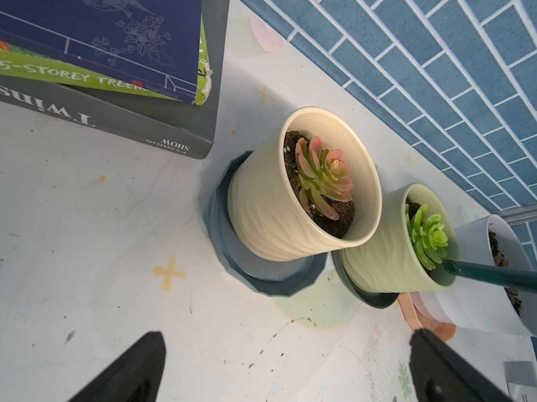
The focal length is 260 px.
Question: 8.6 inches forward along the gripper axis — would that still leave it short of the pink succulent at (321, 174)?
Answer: No

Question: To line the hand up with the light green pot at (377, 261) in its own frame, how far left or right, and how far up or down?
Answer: Aligning the claw with the light green pot at (377, 261) in the tool frame takes 3.5 inches to the right and 3.5 inches down.

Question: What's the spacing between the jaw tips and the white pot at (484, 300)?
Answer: The distance separating the white pot at (484, 300) from the fingertips is 10.9 inches.

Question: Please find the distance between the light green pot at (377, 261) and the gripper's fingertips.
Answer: The separation between the fingertips and the light green pot at (377, 261) measures 7.2 inches.

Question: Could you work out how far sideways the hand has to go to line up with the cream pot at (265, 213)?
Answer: The off-center distance of the cream pot at (265, 213) from the gripper centerline is 0.6 inches to the left.

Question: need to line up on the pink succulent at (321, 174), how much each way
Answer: Aiming the tool tip at the pink succulent at (321, 174) without moving forward requires 1.0 inches to the right and 0.3 inches up.

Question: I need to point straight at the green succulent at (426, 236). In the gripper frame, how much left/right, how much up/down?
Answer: The sideways and vertical offset from the gripper's axis to the green succulent at (426, 236) is 5.4 inches to the right and 2.6 inches down.

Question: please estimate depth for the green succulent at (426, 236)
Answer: The camera's distance to the green succulent at (426, 236) comes out to 10.0 inches.

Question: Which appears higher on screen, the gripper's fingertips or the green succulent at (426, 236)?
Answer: The green succulent at (426, 236) is higher in the picture.

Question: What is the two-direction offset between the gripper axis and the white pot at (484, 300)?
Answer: Aligning the claw with the white pot at (484, 300) in the end effector's frame takes 8.2 inches to the right and 5.2 inches down.

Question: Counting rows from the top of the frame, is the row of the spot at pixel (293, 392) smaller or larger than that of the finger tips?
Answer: The row number is larger for the spot at pixel (293, 392).

